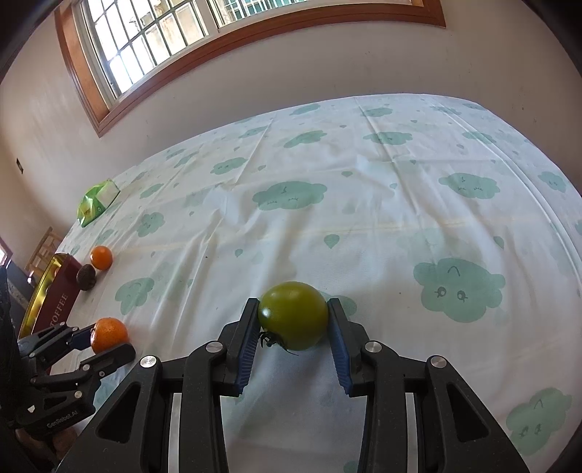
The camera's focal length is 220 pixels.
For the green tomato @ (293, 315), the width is 0.034 metres.
